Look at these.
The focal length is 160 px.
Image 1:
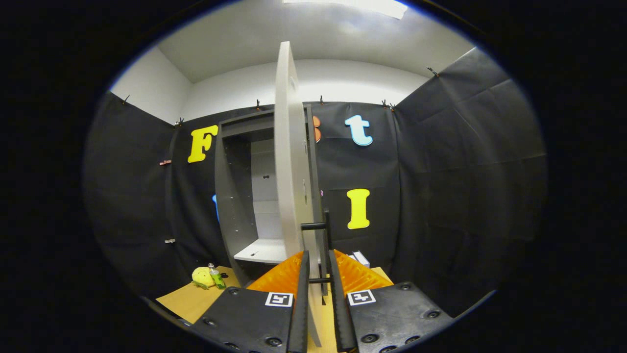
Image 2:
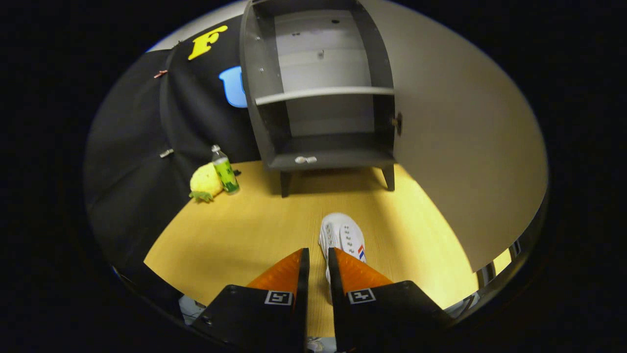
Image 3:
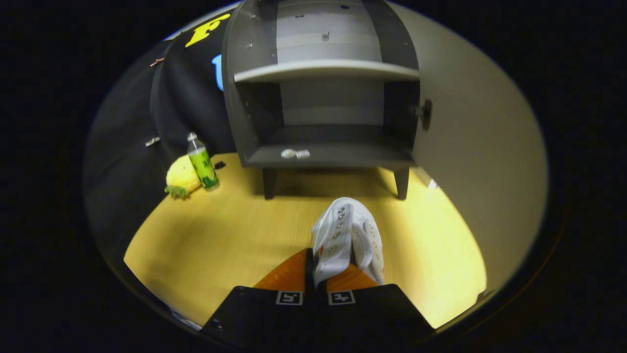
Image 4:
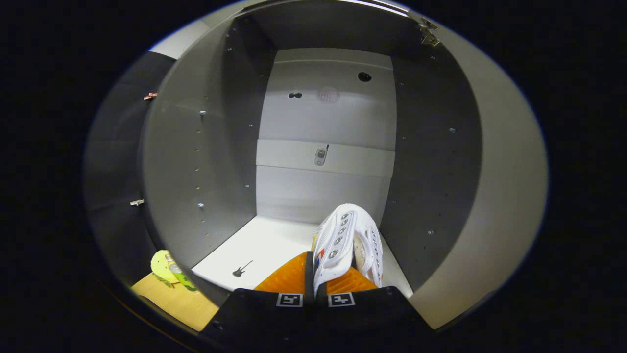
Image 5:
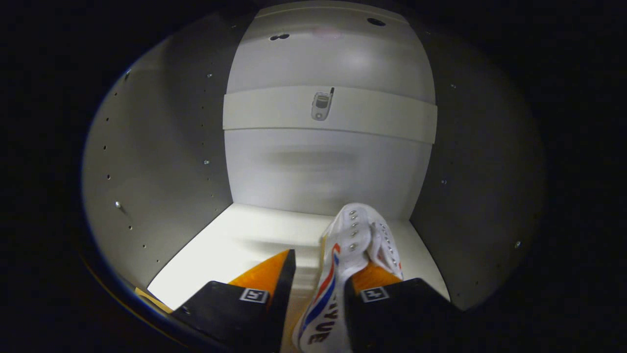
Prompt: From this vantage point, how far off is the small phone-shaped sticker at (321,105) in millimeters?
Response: 185

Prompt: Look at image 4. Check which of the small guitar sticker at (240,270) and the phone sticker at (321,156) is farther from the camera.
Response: phone sticker

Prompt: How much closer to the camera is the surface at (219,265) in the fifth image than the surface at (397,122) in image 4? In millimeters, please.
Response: 178

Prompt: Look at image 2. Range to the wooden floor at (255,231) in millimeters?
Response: 348

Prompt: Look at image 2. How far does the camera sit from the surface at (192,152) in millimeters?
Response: 653

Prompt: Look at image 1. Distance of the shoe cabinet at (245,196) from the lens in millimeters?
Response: 669

